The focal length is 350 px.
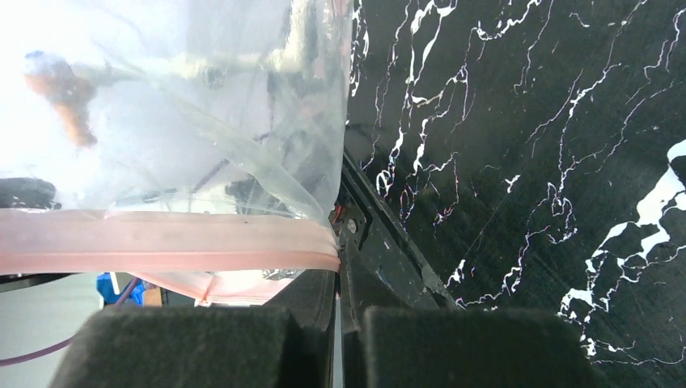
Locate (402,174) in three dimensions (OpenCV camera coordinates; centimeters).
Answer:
(6.0, -2.4, 36.0)

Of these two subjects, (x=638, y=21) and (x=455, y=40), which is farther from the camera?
(x=455, y=40)

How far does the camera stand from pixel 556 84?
20.1 cm

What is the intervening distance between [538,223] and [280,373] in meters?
0.24

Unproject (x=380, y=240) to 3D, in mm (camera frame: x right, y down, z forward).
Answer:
(46, 53, 432)

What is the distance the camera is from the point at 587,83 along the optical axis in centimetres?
18.6

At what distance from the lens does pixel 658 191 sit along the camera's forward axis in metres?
0.17

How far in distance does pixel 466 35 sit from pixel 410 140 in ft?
0.35

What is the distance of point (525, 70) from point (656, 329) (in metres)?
0.16

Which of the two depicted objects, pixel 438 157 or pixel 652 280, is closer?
pixel 652 280

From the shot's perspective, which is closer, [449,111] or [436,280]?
[449,111]

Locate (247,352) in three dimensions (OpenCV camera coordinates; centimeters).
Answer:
(-0.9, 1.4, 3.1)

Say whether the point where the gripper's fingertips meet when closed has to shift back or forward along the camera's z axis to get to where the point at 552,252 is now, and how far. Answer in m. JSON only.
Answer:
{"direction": "forward", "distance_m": 0.075}

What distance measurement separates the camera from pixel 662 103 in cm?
16.0

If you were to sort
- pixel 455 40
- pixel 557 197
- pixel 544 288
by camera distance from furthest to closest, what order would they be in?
pixel 455 40 > pixel 544 288 > pixel 557 197

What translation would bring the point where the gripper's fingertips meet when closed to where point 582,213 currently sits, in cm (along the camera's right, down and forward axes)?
(14.0, -1.0, 5.2)

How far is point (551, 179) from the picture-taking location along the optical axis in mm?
215

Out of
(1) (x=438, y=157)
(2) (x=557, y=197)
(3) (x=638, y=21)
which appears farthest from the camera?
(1) (x=438, y=157)

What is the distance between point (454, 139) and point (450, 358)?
27.3cm

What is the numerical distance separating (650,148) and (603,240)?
55 millimetres

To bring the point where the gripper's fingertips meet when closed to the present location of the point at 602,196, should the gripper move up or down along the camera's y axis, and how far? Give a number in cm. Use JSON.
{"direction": "up", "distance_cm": 1.9}

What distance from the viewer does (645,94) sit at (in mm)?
165

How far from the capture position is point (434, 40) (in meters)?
0.28

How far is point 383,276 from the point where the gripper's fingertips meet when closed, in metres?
0.30

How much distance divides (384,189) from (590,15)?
0.812ft

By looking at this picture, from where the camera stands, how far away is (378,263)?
1.460 feet

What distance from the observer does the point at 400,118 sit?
34.6 cm
